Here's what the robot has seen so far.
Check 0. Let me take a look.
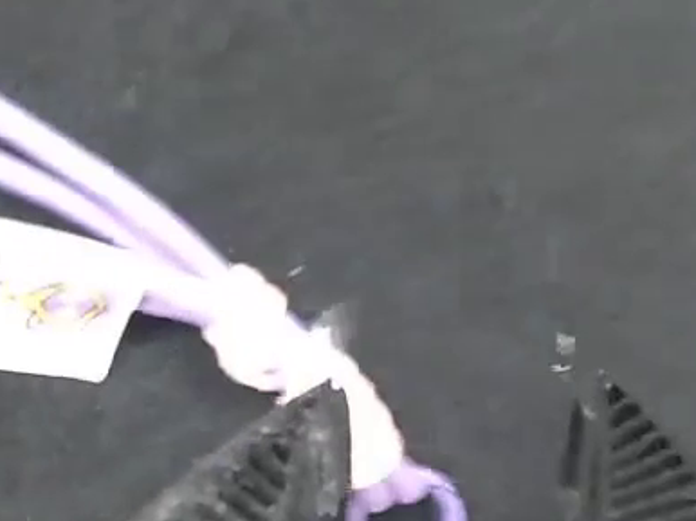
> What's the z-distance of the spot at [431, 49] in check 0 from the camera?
Its depth is about 6.6 inches.
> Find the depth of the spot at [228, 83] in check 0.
Somewhere near 6.3 inches.
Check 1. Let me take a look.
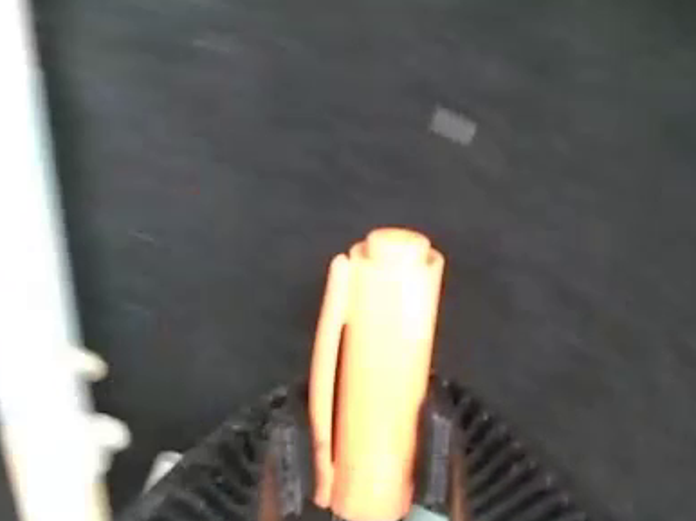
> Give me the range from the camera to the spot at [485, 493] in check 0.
Close to 6.8 inches.
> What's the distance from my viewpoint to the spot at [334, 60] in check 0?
Its depth is about 6.5 inches.
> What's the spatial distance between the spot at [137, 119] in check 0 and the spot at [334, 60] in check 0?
Estimated: 1.5 inches.
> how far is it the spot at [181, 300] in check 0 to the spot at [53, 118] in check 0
The distance is about 1.6 inches.
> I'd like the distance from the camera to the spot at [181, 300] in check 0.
Somewhere near 6.1 inches.
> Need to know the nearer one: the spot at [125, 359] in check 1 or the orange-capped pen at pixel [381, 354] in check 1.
It's the orange-capped pen at pixel [381, 354] in check 1.
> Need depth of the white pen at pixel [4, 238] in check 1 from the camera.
Roughly 5.0 inches.
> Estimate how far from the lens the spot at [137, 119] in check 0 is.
That's 6.2 inches.
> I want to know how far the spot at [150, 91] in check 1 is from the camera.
Roughly 5.1 inches from the viewpoint.
